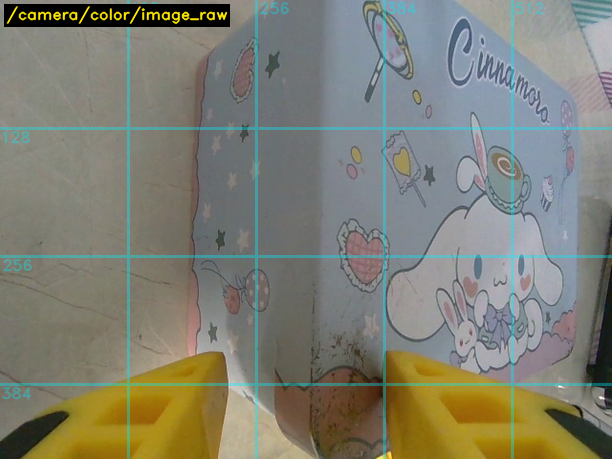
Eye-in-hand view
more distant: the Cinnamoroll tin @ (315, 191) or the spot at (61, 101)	spot at (61, 101)
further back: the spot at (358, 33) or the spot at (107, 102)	spot at (107, 102)
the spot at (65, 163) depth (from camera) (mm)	112
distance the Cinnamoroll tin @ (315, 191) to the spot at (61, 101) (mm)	86
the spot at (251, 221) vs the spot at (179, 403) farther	spot at (251, 221)
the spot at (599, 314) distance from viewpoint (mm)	457
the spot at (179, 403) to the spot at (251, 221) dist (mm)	50
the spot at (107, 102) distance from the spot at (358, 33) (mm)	82
